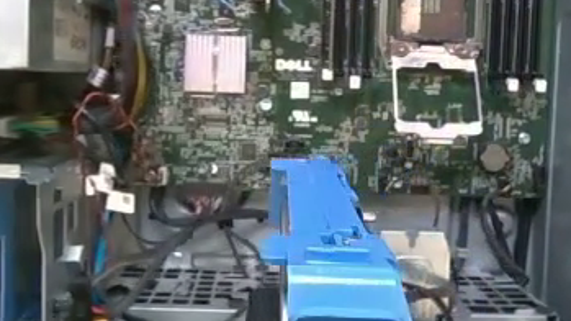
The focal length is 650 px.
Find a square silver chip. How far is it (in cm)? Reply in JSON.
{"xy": [215, 58], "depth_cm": 46.9}
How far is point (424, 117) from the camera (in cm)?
48.5
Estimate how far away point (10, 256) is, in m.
0.390
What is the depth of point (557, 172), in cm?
47.4
